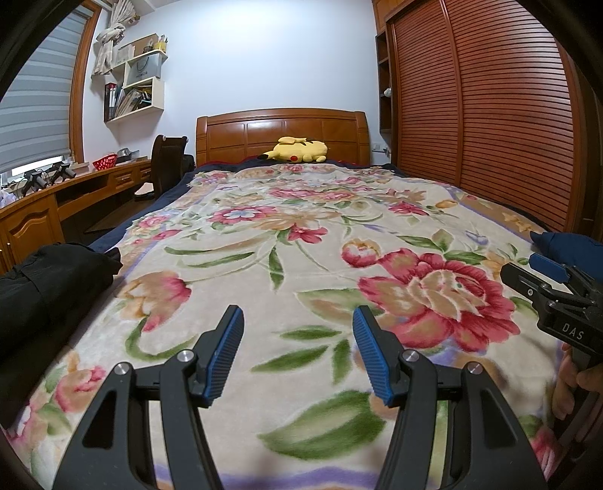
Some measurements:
(1) Tell me the distance from the viewpoint to the spot at (186,112).
Solution: The spot at (186,112) sits about 156.8 centimetres away.
(2) Give the 3D distance separating the floral blanket at pixel (302,241) and the spot at (310,244).
Solution: approx 2.0 centimetres
(3) How far is it from the spot at (202,169) over to the spot at (399,100)?
Solution: They're about 155.3 centimetres apart.
(4) Seen from the camera, which is farther off, the spot at (270,196) or the floral blanket at pixel (302,241)?
Solution: The spot at (270,196), by depth.
(5) the spot at (202,169) vs the spot at (184,299), which is further away
Solution: The spot at (202,169) is deeper.
(6) What's the camera depth reading for the spot at (310,244)?
Solution: Looks like 47.3 centimetres.
(7) Any idea how far the spot at (251,228) is from the spot at (270,196)?
Solution: Just about 37.7 centimetres.
(8) If I'm looking through this camera, how far away is the spot at (251,228)?
Solution: The depth is 55.9 centimetres.
